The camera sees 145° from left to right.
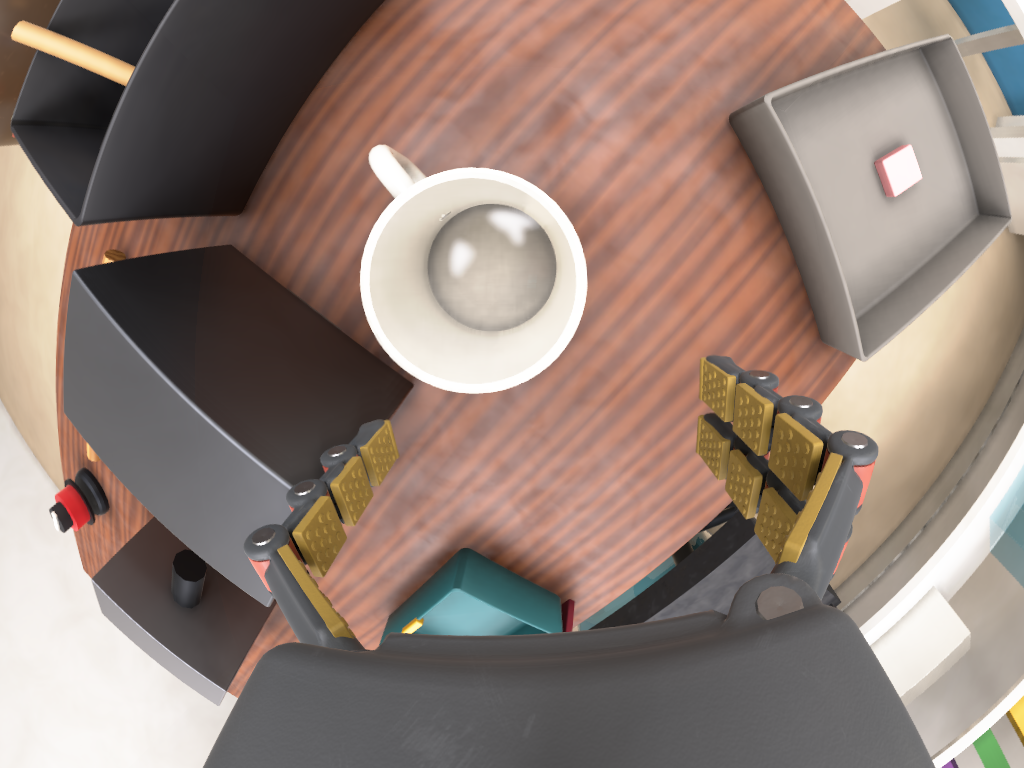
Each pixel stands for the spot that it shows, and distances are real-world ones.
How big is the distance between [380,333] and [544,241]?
0.119m

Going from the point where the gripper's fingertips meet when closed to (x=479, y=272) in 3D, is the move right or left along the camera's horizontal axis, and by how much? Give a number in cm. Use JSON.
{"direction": "left", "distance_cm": 3.4}

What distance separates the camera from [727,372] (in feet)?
0.436

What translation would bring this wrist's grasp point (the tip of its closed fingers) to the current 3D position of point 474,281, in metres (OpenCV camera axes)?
(-0.037, -0.078, 0.070)

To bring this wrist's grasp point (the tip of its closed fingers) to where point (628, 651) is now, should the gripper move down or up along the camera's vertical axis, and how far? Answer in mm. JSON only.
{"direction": "down", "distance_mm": 19}

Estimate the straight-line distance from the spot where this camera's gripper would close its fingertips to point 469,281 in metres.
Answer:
0.112

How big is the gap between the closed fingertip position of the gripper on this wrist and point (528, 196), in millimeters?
92

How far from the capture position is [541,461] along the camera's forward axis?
28.5 cm

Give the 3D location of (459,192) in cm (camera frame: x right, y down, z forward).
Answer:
(-2.4, -8.6, 16.7)

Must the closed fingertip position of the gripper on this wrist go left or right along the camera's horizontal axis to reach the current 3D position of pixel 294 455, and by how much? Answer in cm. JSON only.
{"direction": "left", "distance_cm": 10.4}

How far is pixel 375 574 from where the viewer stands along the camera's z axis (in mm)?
338

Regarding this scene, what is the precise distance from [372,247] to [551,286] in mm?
120

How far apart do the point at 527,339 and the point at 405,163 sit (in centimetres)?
11.1

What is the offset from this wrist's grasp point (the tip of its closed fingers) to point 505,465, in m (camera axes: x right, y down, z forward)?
(-0.019, 0.042, 0.120)

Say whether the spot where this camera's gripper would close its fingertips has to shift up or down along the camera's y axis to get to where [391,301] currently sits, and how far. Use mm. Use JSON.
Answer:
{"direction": "up", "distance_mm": 54}

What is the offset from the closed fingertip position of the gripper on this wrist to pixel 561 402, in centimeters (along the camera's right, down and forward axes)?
(1.9, -0.4, 10.1)

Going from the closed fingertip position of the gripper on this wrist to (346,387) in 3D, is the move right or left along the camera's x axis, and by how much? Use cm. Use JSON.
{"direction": "left", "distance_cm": 10.6}

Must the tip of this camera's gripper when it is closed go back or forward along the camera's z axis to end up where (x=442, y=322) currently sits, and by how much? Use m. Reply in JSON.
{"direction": "forward", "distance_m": 0.059}

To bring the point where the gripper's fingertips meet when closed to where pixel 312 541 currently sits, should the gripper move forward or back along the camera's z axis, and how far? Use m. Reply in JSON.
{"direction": "back", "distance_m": 0.066}

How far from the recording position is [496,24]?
0.600 ft
